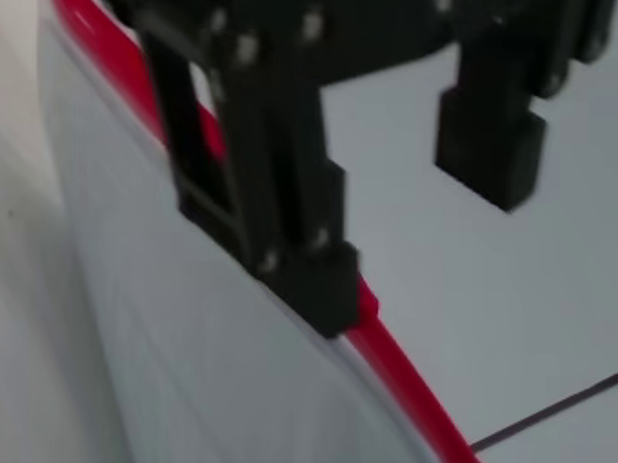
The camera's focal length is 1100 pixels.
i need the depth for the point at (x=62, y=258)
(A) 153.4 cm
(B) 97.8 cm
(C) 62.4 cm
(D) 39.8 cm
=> (D)
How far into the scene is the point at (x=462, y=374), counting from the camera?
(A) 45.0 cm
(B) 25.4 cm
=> (A)
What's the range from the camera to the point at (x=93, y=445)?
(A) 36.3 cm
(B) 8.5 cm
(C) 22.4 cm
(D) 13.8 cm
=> (A)
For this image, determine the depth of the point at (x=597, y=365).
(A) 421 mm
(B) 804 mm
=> (A)
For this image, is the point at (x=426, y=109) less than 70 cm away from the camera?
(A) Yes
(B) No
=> (A)
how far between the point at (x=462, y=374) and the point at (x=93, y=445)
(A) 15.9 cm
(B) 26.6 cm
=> (A)
